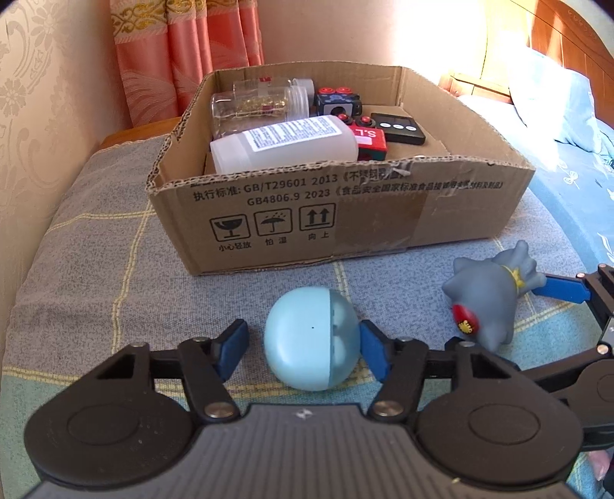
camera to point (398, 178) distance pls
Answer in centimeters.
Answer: 14.4
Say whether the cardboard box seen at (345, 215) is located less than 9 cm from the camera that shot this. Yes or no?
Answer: No.
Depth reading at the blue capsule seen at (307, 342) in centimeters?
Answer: 13.0
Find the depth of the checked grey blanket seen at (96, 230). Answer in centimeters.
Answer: 20.6
